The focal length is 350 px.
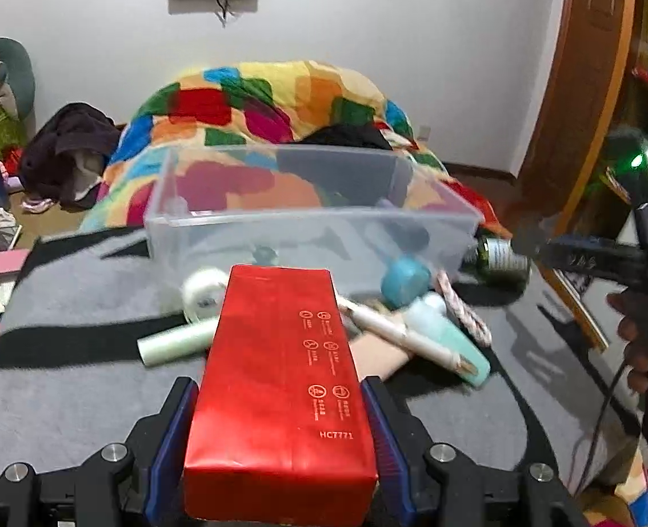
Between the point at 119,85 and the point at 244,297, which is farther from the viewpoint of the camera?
the point at 119,85

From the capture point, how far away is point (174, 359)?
0.652ft

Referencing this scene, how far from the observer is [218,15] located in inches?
51.76

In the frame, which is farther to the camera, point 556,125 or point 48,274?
point 556,125

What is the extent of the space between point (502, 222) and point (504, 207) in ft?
0.775

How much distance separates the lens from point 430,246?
27.4 cm

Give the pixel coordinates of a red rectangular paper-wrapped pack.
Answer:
(279, 384)

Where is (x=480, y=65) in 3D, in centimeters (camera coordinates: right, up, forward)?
(100.6, 123.6, 178.3)

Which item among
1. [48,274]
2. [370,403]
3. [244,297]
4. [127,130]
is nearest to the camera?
[370,403]

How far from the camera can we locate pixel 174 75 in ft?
4.761

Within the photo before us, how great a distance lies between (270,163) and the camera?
0.355 meters

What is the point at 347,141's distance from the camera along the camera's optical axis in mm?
818

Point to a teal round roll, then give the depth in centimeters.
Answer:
(403,282), 25.5 centimeters

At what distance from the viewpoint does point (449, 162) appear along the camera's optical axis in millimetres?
2246

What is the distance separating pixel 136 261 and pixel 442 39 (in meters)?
2.070

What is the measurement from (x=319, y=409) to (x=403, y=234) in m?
0.184

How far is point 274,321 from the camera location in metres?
0.135

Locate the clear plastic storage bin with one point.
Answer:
(308, 224)

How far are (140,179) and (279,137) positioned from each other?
40.1 centimetres

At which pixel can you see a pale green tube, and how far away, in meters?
[176, 343], 0.195 meters

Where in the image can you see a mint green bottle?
(451, 336)

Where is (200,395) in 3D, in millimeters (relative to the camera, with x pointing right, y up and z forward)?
(-36, -39, 95)
